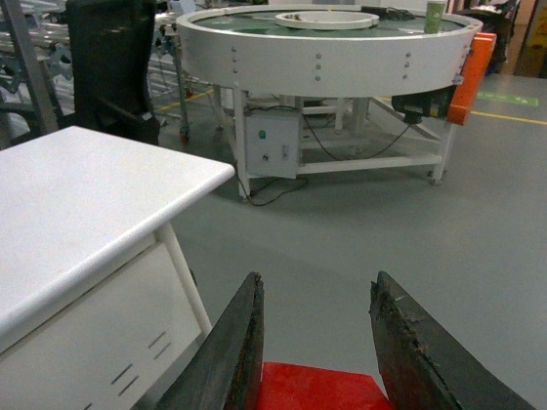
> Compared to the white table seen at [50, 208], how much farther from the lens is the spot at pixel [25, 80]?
21.2 inches
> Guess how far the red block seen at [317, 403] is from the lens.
3.0 inches
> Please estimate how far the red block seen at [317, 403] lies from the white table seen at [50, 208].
26.5 inches
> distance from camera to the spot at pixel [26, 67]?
45.3 inches
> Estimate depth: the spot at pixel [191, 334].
35.9 inches
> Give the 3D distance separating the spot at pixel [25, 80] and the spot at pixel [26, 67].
1.7 inches
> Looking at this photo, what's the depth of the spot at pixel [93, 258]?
20.6 inches
